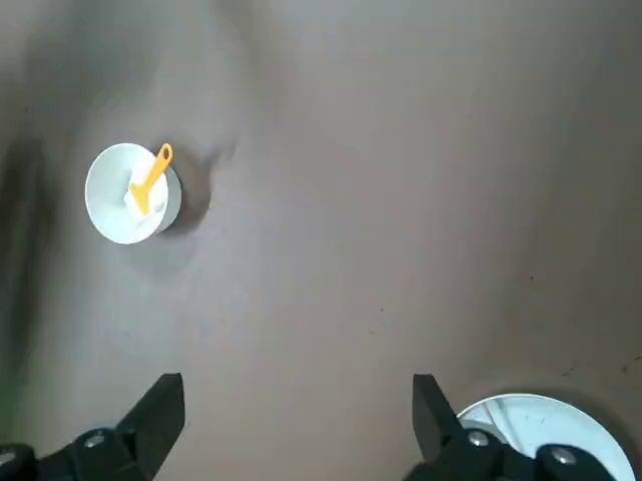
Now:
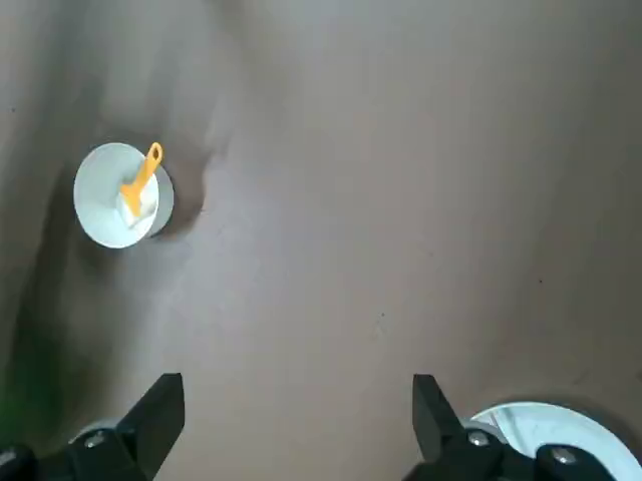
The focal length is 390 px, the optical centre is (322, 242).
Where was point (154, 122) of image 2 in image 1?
[164, 124]
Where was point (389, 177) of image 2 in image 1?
[389, 178]
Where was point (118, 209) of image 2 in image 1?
[127, 208]
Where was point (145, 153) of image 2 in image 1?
[156, 154]
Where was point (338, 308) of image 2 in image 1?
[339, 303]
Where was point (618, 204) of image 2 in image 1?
[606, 206]
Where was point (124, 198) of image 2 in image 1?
[134, 197]
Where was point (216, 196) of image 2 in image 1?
[222, 196]
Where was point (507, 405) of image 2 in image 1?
[499, 396]
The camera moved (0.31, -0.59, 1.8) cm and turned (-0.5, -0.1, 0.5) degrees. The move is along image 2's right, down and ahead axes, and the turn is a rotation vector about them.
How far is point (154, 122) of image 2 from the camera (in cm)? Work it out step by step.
Match in image 1: (164, 124)
Lens distortion: small
Without the rotation = (164, 124) rotated by (0.5, 0.1, -0.5) degrees = (163, 122)
Parallax in x = 163 - 154 = 9 px, too small to triangulate
Estimated depth ≈ 47.4 cm
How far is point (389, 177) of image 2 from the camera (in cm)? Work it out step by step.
Match in image 1: (389, 178)
Lens distortion: small
Without the rotation = (389, 178) rotated by (0.5, 0.1, -0.5) degrees = (389, 174)
Parallax in y = 174 - 177 = -3 px, too small to triangulate
Estimated depth ≈ 40.2 cm
